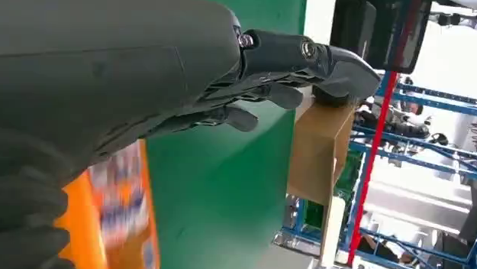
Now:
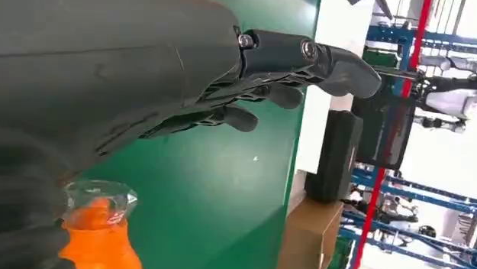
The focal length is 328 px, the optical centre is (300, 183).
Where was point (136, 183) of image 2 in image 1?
hidden
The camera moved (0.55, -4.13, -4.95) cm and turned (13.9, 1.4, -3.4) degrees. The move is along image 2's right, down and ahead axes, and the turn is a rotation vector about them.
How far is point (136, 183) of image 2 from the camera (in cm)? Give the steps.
Same point in image 1: hidden, so can't triangulate
Estimated depth ≈ 34.5 cm
